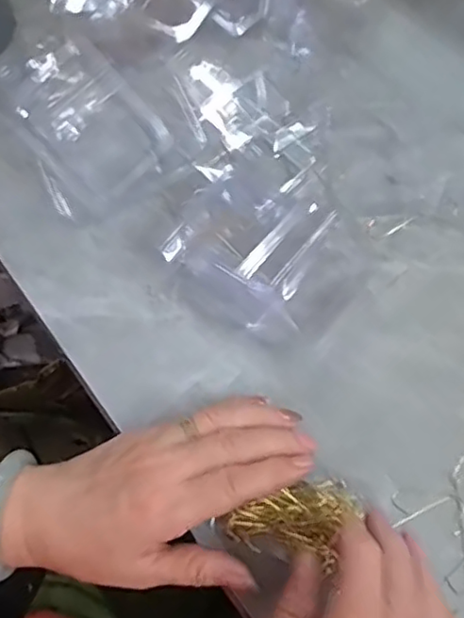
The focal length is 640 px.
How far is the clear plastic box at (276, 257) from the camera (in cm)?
40.0
